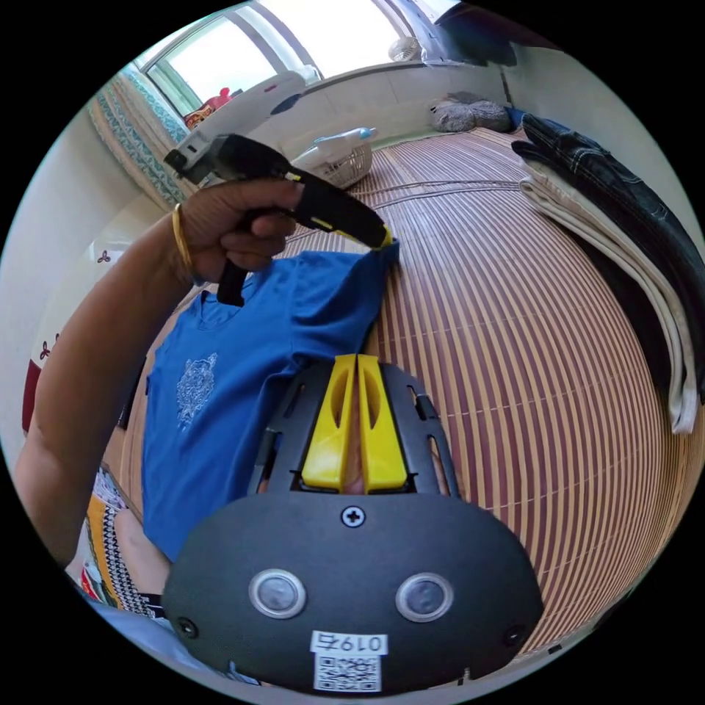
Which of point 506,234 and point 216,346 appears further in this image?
point 216,346

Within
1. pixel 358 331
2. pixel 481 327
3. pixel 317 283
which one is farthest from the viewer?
pixel 317 283

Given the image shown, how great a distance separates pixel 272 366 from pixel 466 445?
0.338 metres

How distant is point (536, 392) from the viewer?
0.209 meters

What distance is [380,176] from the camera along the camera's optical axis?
69.3cm

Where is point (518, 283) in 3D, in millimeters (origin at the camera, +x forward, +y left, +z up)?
(278, -283, 129)

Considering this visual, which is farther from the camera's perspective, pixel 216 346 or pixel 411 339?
pixel 216 346

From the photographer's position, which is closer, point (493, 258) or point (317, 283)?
point (493, 258)

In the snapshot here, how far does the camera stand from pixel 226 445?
359 mm

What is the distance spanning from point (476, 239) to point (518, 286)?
0.485 feet

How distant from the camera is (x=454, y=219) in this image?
0.399 meters

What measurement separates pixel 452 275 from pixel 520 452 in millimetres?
303

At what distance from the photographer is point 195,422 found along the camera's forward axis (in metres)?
0.417

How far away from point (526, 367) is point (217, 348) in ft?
2.220

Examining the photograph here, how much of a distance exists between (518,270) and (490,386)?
23.3cm

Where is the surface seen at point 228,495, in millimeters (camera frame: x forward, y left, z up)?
(310, 254, -274)

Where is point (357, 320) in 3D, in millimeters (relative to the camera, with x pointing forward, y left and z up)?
(342, -2, 62)

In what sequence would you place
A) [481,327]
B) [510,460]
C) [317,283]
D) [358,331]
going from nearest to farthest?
[510,460]
[481,327]
[358,331]
[317,283]

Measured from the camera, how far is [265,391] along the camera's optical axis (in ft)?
1.051

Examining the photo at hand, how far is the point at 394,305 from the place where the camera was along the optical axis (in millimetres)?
350

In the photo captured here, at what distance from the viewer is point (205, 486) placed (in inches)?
13.33

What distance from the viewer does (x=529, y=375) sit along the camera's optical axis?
221mm
